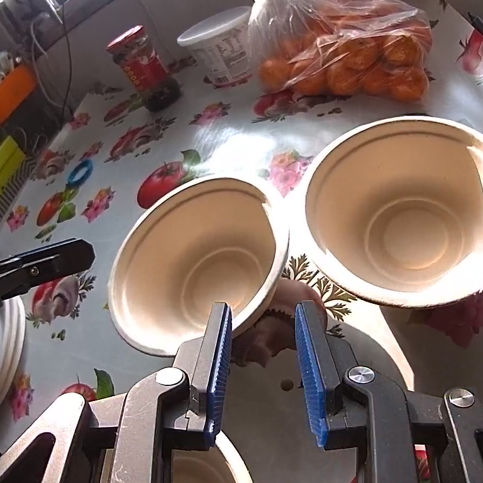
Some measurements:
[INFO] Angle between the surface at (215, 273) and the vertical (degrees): 85
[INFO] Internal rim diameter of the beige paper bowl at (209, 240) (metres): 0.121
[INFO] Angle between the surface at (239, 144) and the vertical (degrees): 90
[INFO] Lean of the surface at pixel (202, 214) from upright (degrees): 35
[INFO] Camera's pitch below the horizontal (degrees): 47
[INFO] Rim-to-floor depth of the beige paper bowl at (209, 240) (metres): 0.048
